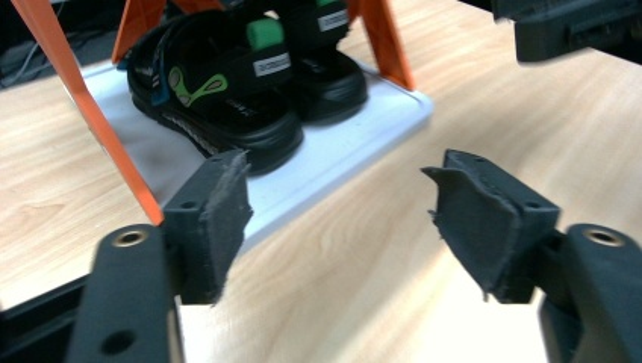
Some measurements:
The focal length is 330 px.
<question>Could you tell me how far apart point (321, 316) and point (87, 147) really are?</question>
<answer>8.8 inches</answer>
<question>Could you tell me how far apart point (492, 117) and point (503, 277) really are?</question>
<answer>10.4 inches</answer>
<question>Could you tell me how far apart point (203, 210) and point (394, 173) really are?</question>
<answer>7.6 inches</answer>
